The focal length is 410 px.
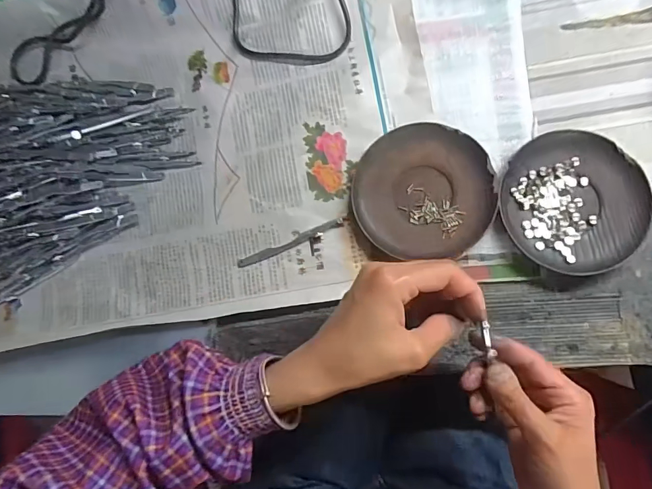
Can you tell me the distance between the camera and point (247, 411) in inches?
10.00

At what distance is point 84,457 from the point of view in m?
0.28

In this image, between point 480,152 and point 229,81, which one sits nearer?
point 480,152

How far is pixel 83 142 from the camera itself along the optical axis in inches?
15.27

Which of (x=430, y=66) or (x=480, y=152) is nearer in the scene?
(x=480, y=152)

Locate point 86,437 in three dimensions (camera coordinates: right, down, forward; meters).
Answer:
(-0.180, 0.145, 0.301)

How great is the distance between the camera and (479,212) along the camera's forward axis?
33.9 cm

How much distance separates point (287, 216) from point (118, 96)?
0.687 ft

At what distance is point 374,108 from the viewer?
0.37 metres

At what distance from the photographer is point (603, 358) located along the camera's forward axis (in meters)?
0.33

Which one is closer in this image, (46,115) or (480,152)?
(480,152)

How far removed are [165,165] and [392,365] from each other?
0.28 meters

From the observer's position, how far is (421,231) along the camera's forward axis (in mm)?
346

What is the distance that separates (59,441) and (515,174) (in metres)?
0.41

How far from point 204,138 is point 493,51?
10.89 inches

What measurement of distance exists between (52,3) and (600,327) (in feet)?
1.91

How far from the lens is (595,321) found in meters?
0.33

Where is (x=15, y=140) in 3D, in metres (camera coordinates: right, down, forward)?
(-0.297, -0.099, 0.389)

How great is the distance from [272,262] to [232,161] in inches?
4.06

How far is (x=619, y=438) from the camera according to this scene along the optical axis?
49.7 centimetres

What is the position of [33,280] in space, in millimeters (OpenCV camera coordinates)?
(-274, 34, 379)
